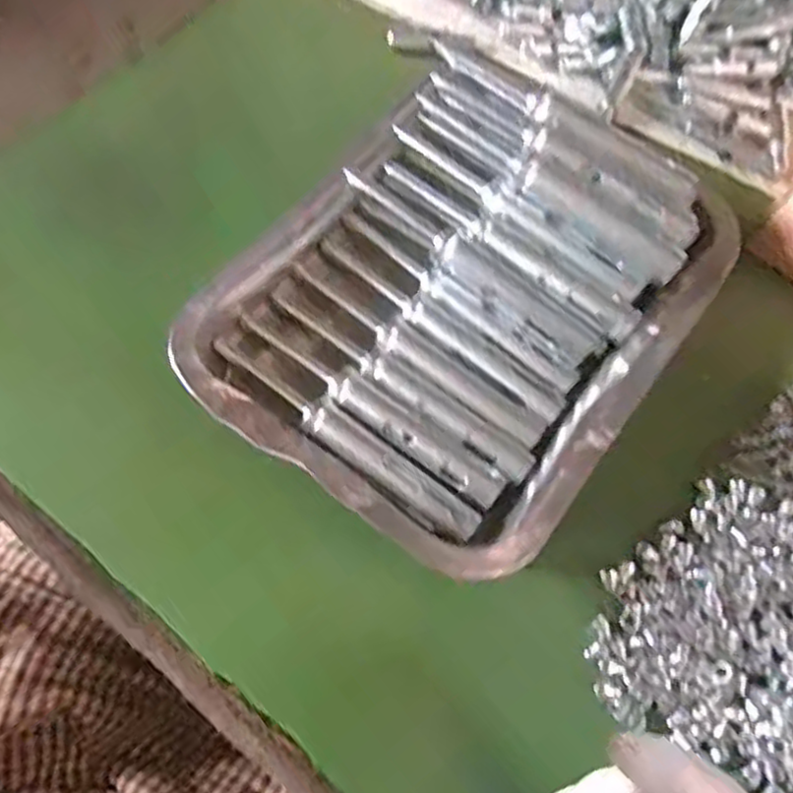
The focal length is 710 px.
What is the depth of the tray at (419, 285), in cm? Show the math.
Endpoints: (587, 112), (325, 492)
True size ≈ 21.9 cm
Size in pixels = √((587 - 325)² + (492 - 112)²) = 462 px
Distance = focal length · true size / size in pixels = 710 · 21.9 / 462 = 33.7 cm
